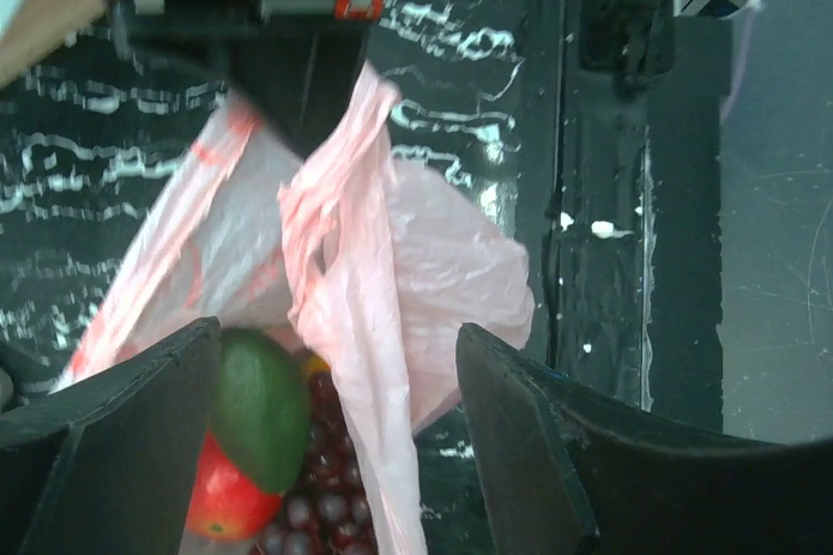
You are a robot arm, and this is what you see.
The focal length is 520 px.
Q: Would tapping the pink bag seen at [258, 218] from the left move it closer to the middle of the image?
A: yes
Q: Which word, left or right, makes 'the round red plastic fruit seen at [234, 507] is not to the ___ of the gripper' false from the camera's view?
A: left
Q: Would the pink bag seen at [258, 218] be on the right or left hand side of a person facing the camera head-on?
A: right
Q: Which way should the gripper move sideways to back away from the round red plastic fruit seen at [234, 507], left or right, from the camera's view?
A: right
